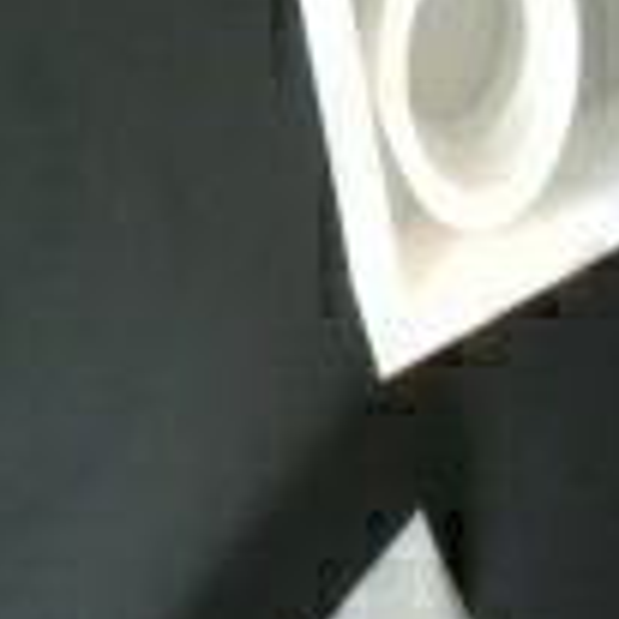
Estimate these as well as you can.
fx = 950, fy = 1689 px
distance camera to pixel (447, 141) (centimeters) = 18.4
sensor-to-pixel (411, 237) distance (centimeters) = 17.9
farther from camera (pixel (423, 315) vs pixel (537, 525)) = pixel (537, 525)
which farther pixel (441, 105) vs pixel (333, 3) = pixel (441, 105)
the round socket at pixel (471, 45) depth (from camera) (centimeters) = 19.2
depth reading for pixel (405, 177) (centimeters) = 18.4
